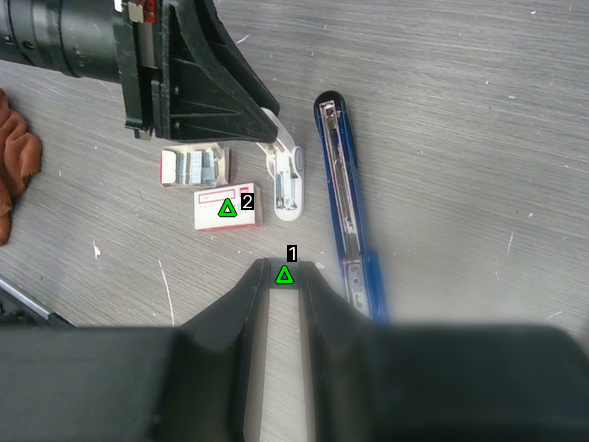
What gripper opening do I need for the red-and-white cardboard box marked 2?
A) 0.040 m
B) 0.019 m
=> A
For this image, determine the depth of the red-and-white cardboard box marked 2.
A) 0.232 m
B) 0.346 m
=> B
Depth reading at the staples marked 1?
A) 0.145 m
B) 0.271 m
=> A
